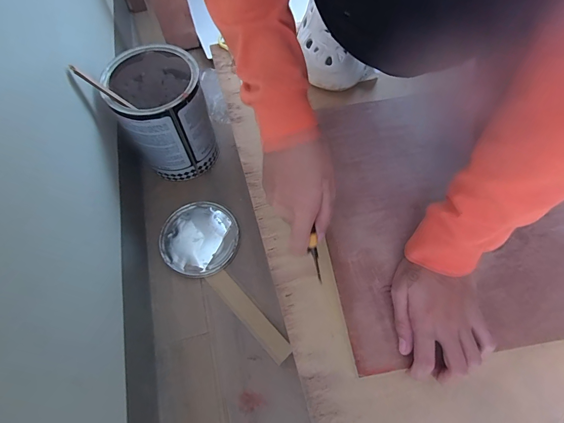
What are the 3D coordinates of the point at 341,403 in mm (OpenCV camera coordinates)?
(62, 198, 343)

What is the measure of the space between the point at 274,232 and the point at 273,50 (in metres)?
0.216

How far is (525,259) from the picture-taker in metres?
0.385

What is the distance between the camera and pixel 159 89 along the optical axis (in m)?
0.670

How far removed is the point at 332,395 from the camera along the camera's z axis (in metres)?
0.347

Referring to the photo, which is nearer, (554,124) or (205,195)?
(554,124)

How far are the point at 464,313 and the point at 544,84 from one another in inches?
8.97

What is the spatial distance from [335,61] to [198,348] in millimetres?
513

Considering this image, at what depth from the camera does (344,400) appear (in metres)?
0.344

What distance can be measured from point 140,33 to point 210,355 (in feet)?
2.911

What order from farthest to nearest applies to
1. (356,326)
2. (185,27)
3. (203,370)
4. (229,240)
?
(185,27) > (229,240) > (203,370) > (356,326)

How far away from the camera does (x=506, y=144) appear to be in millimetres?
242

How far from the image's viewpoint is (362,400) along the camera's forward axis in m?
0.345

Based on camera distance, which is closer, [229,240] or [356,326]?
[356,326]

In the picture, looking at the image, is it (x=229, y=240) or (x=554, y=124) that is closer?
(x=554, y=124)

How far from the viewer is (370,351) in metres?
0.348

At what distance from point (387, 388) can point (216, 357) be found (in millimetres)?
308

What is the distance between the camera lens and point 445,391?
34.9 cm

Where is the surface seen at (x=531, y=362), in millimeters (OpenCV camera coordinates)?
(265, 160, 352)

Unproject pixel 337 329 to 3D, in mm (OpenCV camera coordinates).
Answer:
(62, 132, 373)

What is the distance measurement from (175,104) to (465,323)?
0.495 meters

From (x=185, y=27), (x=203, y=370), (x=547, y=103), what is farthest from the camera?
(x=185, y=27)

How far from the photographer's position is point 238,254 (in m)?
0.630
